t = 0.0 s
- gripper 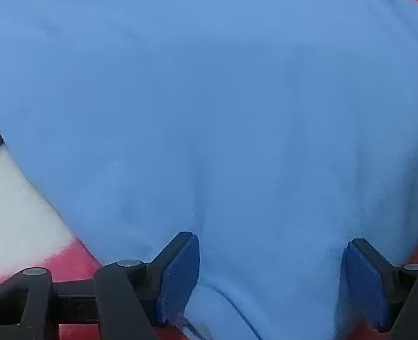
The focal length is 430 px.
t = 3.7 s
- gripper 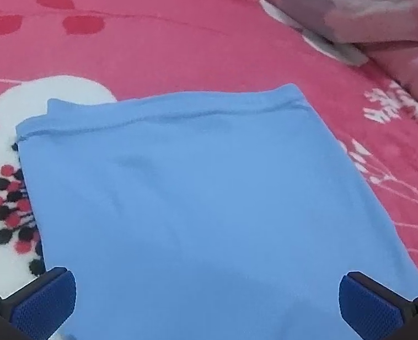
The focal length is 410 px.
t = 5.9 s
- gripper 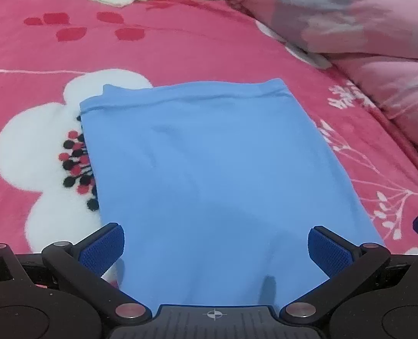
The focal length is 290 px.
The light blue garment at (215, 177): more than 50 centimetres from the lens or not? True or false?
False
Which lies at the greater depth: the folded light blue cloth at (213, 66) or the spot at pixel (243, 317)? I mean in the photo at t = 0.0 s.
folded light blue cloth at (213, 66)
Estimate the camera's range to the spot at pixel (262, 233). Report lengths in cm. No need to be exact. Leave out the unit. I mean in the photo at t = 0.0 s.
16
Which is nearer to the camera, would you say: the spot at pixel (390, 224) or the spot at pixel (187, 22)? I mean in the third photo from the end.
spot at pixel (390, 224)
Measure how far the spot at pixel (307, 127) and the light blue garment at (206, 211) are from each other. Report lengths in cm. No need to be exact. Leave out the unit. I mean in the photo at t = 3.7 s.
13
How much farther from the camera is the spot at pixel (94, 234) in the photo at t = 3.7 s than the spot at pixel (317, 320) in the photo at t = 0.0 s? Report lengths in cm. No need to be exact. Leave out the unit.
9
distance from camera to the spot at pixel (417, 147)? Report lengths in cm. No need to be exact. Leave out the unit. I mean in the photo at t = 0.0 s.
18
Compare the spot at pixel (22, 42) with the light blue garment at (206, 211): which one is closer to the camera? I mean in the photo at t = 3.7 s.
light blue garment at (206, 211)
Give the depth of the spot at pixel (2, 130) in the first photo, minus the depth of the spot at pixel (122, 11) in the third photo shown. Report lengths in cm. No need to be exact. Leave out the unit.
-25
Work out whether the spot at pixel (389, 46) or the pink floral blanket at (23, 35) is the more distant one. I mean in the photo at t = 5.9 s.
spot at pixel (389, 46)
